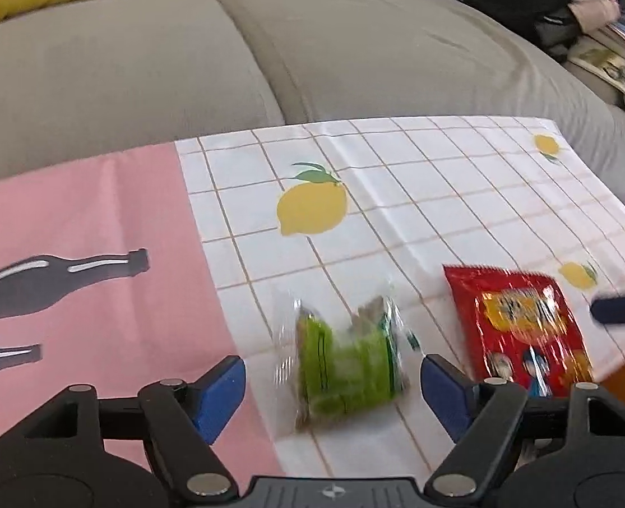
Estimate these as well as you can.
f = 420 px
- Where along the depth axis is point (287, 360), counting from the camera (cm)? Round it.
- 22 centimeters
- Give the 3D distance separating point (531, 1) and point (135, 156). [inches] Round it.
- 35 inches
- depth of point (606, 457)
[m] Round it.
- 0.05 meters
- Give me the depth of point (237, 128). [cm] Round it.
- 37 centimeters
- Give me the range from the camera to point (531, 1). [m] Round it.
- 0.72 meters
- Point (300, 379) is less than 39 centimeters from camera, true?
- yep
